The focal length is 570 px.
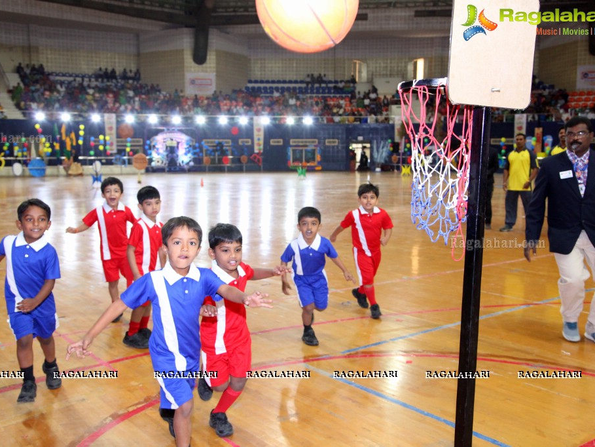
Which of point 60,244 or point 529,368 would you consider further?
point 60,244

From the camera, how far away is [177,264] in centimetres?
293

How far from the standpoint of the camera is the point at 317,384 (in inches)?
158

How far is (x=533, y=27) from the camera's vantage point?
276 centimetres

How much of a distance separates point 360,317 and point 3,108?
2809cm

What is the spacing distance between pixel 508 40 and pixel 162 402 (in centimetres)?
248

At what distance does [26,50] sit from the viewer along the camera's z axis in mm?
31636

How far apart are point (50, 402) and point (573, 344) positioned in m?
4.13

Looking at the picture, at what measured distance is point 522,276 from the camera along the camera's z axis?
7.30 m

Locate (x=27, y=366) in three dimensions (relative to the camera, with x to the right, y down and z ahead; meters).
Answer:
(-1.81, 0.95, 3.75)

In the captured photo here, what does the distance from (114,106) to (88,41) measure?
5056 millimetres

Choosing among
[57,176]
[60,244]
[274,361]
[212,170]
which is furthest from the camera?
[212,170]

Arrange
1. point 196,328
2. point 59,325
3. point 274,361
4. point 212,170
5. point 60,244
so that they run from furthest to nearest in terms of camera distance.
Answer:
point 212,170 > point 60,244 > point 59,325 > point 274,361 > point 196,328

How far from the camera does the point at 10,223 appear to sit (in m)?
11.9

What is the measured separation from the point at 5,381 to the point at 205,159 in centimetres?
2908

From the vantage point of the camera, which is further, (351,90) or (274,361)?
(351,90)

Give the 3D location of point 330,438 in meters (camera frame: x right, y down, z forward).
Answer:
(0.19, 1.23, 3.24)

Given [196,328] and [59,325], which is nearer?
[196,328]

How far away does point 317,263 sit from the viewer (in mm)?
4822

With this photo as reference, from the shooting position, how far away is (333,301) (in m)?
6.21

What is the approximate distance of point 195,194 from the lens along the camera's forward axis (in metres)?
17.7

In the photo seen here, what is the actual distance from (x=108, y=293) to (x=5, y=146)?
2384 cm

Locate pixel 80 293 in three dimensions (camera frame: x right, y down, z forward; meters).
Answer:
(-2.54, 0.81, 6.55)
